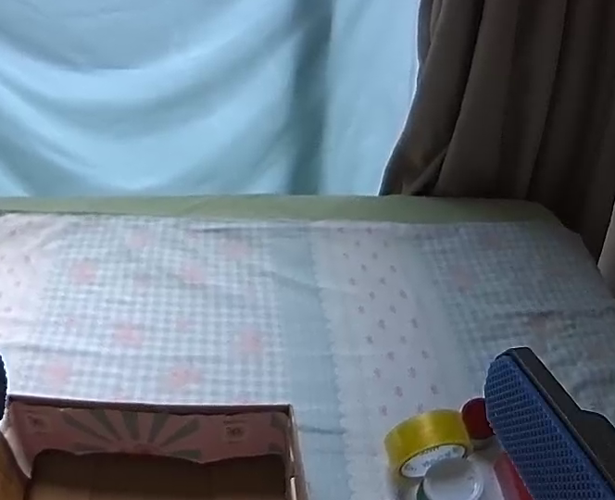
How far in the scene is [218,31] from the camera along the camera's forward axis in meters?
1.08

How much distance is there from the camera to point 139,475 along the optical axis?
0.60 meters

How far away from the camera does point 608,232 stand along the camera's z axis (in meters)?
1.13

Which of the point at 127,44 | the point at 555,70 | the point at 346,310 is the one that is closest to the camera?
the point at 346,310

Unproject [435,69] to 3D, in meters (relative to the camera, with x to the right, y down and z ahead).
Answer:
(0.232, -0.313, 0.960)

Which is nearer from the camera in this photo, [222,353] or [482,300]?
[222,353]

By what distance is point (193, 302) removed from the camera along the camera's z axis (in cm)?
83.7

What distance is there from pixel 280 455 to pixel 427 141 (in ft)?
2.19

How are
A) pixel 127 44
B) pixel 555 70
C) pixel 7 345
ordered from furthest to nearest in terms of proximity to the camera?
pixel 127 44 → pixel 555 70 → pixel 7 345

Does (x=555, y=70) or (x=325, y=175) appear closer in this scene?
(x=555, y=70)

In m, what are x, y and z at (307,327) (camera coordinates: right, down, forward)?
(0.000, 0.110, 0.814)

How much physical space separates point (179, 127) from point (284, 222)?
37.4 cm

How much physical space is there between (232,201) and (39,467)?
0.60 meters

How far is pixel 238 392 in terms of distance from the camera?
71.6cm

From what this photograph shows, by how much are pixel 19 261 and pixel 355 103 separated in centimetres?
75.6

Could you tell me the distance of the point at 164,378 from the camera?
72.2 cm

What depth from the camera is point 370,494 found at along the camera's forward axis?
0.61 meters

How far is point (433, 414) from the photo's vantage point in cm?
61.1

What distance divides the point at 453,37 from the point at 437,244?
1.169 feet

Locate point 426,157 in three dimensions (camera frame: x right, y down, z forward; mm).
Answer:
(234, -177, 1093)

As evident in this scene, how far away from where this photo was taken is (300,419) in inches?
27.09

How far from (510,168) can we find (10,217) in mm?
981

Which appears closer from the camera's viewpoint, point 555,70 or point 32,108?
point 555,70
